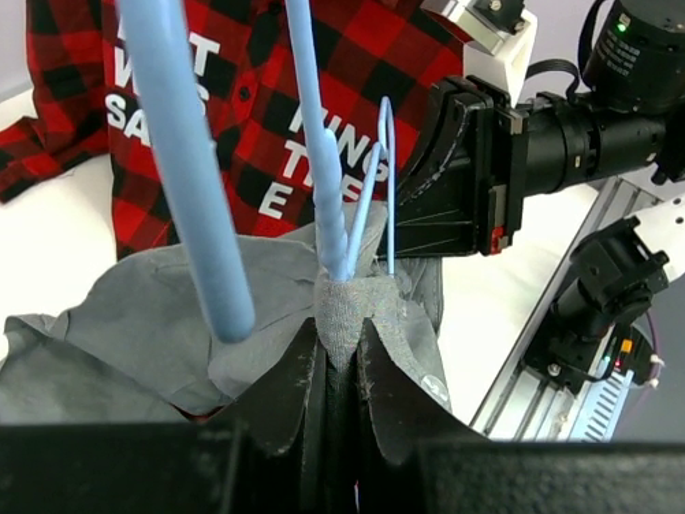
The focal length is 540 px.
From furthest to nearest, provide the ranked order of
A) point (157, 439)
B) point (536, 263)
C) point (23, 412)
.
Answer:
1. point (536, 263)
2. point (23, 412)
3. point (157, 439)

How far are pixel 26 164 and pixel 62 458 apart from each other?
27.79 inches

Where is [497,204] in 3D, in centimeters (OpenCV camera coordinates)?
(9.2, -3.1, 31.9)

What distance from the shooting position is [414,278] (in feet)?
1.156

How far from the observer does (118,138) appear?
567 millimetres

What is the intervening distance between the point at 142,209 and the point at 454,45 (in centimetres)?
36.7

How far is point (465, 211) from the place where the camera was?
0.333 m

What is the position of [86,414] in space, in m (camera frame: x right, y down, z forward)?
(-0.210, 0.130, 0.432)

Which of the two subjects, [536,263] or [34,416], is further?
[536,263]

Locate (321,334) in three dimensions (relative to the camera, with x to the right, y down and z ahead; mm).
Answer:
(-5, 18, 125)

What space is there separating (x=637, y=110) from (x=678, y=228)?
0.817ft

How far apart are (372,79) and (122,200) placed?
31.1cm

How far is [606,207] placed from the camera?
0.789 m

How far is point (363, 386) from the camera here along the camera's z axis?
96 millimetres

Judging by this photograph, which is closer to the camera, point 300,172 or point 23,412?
point 23,412

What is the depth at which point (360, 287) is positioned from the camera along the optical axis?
0.129 metres

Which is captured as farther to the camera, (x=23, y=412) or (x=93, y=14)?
(x=93, y=14)

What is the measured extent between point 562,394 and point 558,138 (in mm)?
358

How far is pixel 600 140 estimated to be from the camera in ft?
1.065

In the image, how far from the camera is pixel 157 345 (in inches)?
16.81

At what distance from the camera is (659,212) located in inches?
20.33

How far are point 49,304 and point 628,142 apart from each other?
0.533 m

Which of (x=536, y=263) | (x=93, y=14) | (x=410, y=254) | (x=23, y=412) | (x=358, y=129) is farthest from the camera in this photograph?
(x=536, y=263)
